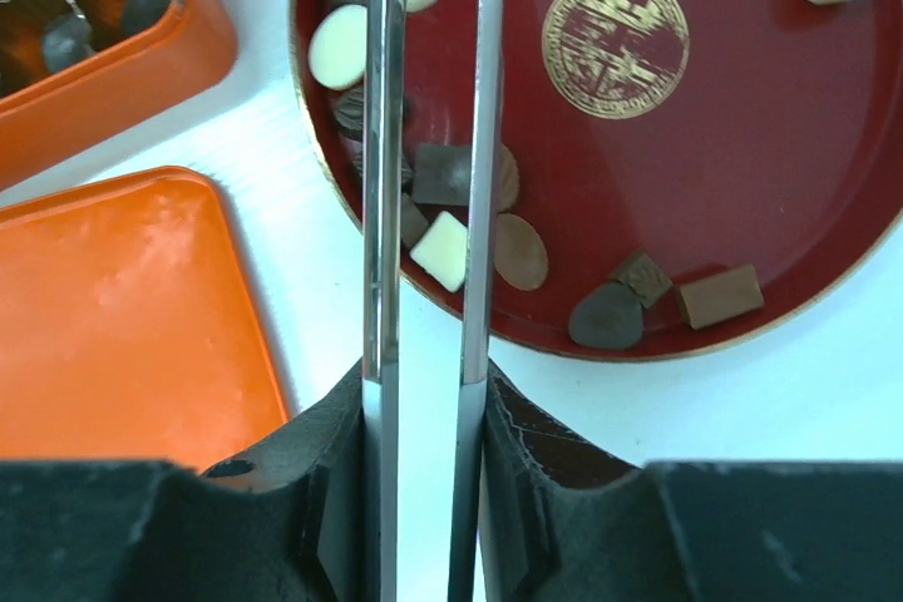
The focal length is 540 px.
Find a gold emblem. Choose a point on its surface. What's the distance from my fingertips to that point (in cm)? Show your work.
Where the fingertips would meet: pixel (424, 364), depth ≈ 15.0 cm
Gold emblem: pixel (615, 40), depth ≈ 25.8 cm
Ahead = object depth − fingertip depth = 25.8 − 15.0 = 10.8 cm
Right of the fingertips ≈ 9.0 cm
Down from the fingertips ≈ -14.2 cm
Straight-line distance = √(ahead² + right² + down²) = √(10.8² + 9.0² + (-14.2)²) = 20.0 cm
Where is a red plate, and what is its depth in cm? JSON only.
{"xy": [726, 157], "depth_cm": 26.4}
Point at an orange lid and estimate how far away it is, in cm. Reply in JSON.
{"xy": [83, 344], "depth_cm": 27.1}
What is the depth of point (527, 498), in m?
0.063
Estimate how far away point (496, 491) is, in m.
0.091
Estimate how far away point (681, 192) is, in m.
0.265
